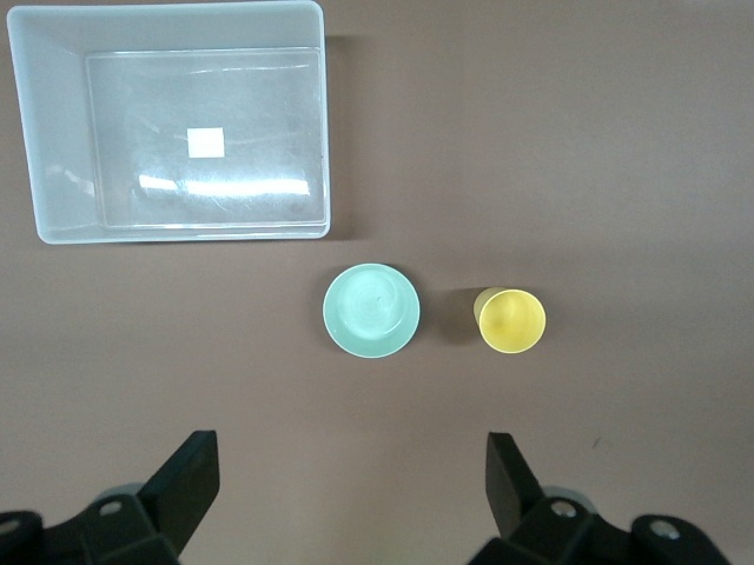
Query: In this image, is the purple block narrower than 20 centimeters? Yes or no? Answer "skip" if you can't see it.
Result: skip
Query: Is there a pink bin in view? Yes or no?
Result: No.
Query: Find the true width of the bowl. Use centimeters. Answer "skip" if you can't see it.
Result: 12.3 centimeters.
